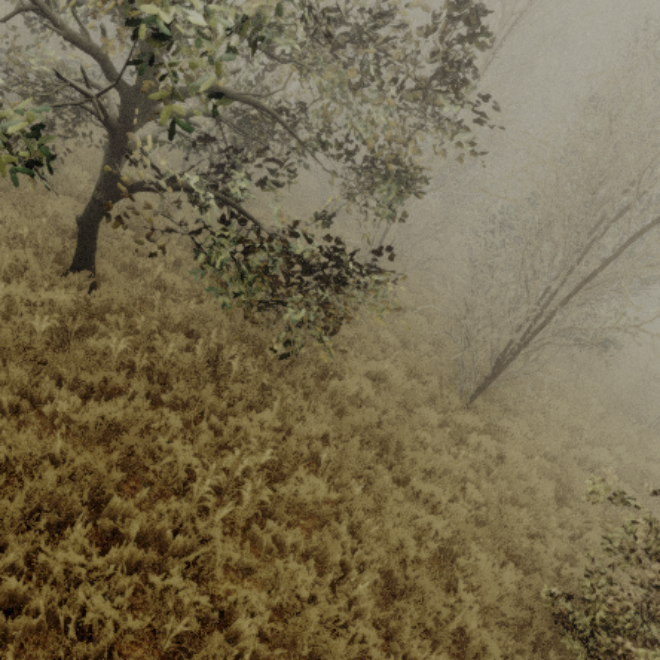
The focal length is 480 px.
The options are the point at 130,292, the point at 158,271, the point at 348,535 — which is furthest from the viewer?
the point at 158,271

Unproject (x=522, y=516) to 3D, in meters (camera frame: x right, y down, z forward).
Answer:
(3.16, 3.09, 7.86)

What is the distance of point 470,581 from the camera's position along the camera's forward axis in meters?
5.95

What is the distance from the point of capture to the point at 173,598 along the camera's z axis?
13.2 ft

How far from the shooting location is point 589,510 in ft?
28.3

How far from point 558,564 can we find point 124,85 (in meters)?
9.38

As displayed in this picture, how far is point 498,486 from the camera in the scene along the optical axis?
8301 mm

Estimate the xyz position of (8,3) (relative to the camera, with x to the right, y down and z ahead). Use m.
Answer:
(-16.99, -17.15, 25.04)

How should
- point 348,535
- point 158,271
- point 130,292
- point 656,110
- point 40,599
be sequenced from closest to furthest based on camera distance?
point 40,599
point 348,535
point 130,292
point 158,271
point 656,110

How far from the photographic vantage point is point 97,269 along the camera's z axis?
28.4 feet

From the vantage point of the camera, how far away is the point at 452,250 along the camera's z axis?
81.0 ft

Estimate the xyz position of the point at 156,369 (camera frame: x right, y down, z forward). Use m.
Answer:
(-2.63, 0.61, 7.11)

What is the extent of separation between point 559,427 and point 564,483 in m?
2.56

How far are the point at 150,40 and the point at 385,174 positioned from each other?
5.34m

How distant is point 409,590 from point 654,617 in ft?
8.58

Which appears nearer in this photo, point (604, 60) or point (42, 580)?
point (42, 580)

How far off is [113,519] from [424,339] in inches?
371

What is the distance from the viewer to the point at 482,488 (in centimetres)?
817

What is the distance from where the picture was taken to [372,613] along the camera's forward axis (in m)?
5.27

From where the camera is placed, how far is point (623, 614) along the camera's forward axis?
16.4ft

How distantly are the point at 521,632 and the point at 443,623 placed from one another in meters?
1.43

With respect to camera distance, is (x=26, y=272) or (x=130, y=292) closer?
(x=26, y=272)

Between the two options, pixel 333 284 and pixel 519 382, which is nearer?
pixel 333 284
